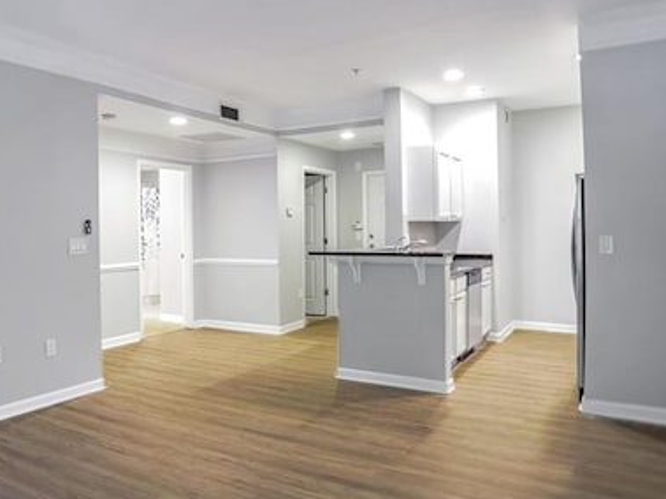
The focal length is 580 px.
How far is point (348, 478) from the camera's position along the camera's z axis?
3087 millimetres

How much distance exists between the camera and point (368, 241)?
8.31 meters

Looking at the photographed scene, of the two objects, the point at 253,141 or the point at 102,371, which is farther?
the point at 253,141

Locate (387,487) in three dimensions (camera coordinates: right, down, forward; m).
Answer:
(0.24, 1.14, 3.00)

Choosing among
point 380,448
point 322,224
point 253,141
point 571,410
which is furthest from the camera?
point 322,224

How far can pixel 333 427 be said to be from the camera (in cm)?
384

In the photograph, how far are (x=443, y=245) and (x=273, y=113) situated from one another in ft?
8.03

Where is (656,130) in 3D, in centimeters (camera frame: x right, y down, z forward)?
(203, -77, 402)

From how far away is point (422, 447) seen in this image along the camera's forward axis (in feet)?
11.7

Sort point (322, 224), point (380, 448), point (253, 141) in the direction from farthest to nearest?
point (322, 224)
point (253, 141)
point (380, 448)

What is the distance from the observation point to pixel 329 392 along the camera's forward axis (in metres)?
4.61

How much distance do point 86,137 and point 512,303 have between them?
5.14 m

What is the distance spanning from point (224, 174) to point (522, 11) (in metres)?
4.35

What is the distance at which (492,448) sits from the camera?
3571 mm

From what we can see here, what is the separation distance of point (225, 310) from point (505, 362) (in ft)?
11.1

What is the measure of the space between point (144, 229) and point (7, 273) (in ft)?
21.0

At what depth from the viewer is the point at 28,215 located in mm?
3872

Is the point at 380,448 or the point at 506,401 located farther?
the point at 506,401

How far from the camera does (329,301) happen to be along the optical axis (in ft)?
28.0

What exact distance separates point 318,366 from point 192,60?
9.62ft

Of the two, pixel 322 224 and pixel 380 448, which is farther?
pixel 322 224

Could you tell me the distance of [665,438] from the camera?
3.87m

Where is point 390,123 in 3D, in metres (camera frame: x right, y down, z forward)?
(0.55, -1.25, 5.84)
